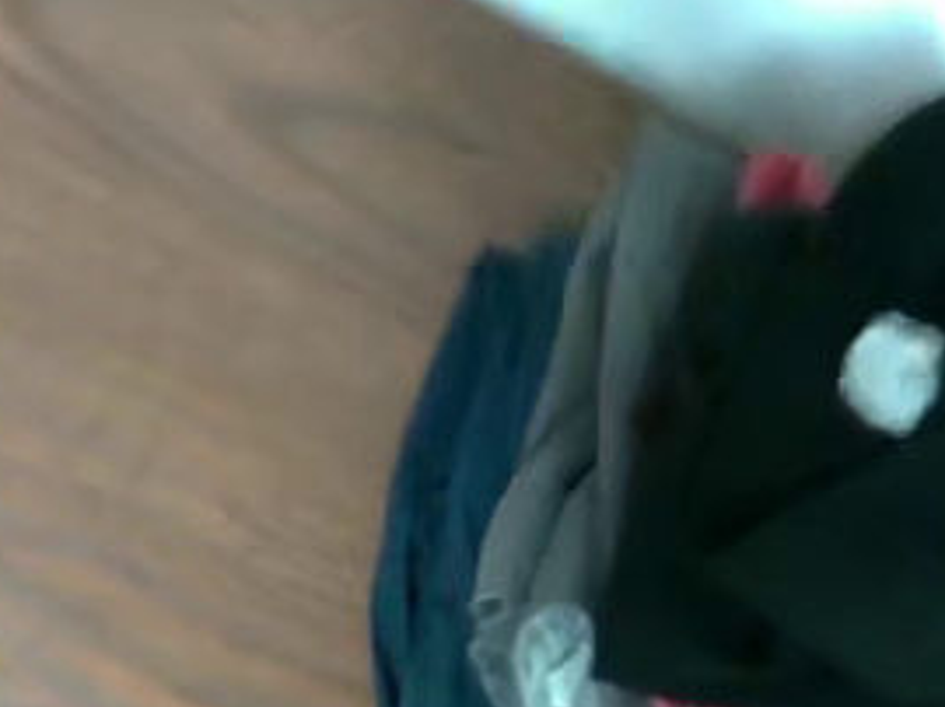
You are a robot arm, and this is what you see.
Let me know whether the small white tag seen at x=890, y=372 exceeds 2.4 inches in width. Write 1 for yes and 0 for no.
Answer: 0
